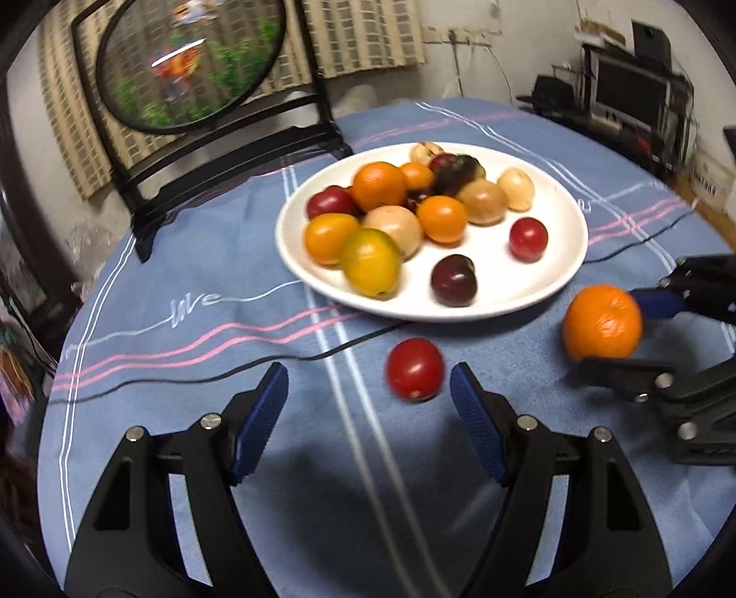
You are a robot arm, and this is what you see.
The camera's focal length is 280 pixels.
(1) What's farther from the viewpoint: point (463,111) or the red tomato at pixel (415,369)?
Solution: point (463,111)
(2) From this vantage point, how far off is the white plate at pixel (561,272) in meters? No need to be exact.
Solution: 0.14 m
(3) How far into the scene is point (410,73), counting from the camera in meters? No need to be exact.
Solution: 0.84 m
(4) Camera distance of point (400,214) in meters? No need to be exact.
Solution: 0.19 m
